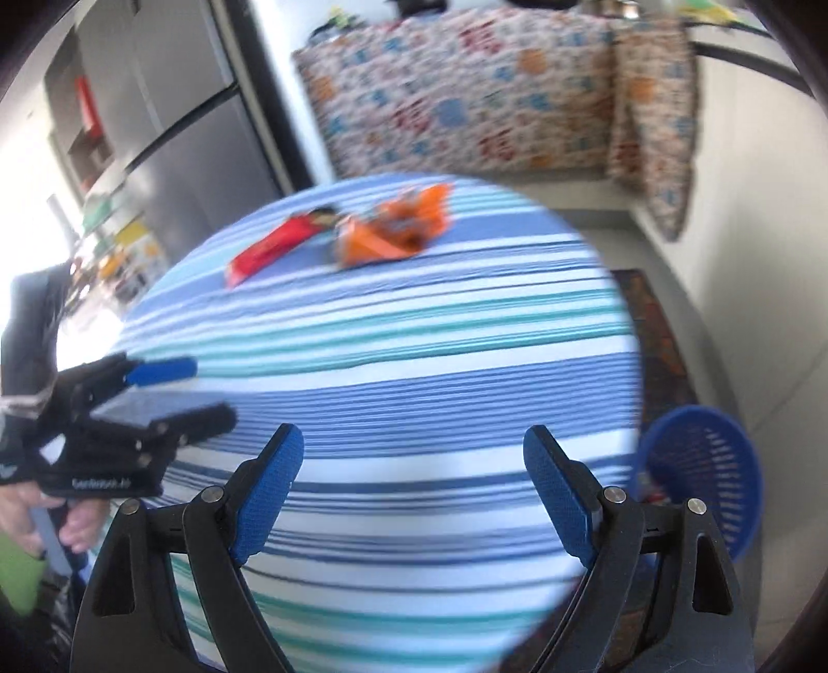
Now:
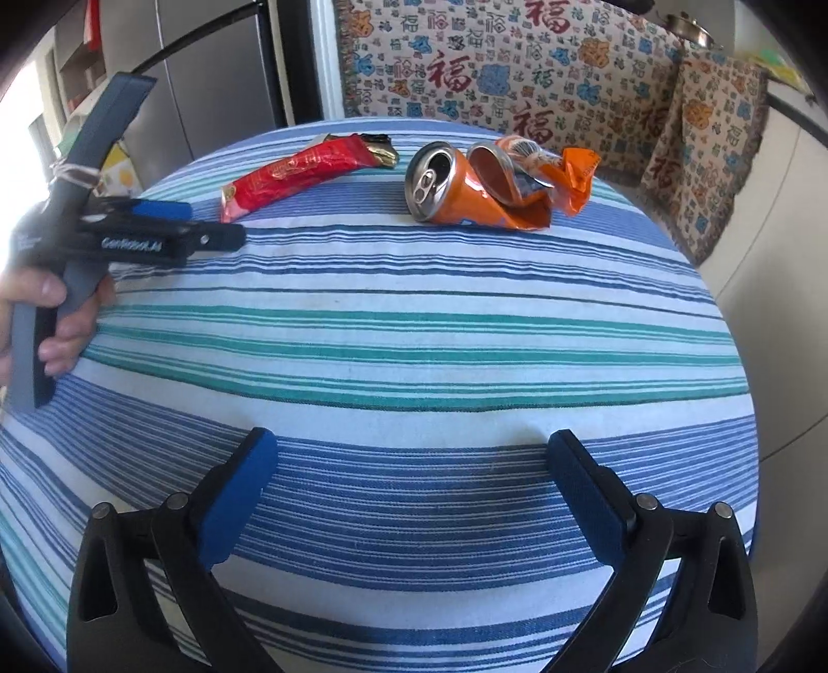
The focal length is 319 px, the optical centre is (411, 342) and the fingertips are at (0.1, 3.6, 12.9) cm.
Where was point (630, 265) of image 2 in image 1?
[496, 259]
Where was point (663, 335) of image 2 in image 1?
[521, 303]
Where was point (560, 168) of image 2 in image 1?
[419, 207]
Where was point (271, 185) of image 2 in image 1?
[257, 257]
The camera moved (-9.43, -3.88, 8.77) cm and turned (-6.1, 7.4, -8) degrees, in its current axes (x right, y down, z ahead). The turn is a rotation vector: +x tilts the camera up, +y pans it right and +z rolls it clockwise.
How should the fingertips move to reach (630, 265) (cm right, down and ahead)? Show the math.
In image 1: (496, 259)
Lens distortion: too large to triangulate
Estimated depth: about 17.0 cm
Right of the camera: about 14.5 cm
Down from the camera: about -5.1 cm
Offset = (right, down, depth) - fingertips = (14.5, -5.1, 17.0) - (0.1, 3.6, 12.9) = (14.4, -8.7, 4.1) cm
Would closing now pinch that exact spot? no
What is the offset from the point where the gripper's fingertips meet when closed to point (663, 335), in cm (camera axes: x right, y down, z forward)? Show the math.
In image 1: (521, 303)
Lens distortion: too large to triangulate
Estimated depth: about 13.6 cm
Right of the camera: about 13.9 cm
Down from the camera: about -0.4 cm
Offset = (right, down, depth) - fingertips = (13.9, -0.4, 13.6) - (0.1, 3.6, 12.9) = (13.8, -4.0, 0.7) cm
Would closing now pinch that exact spot? no
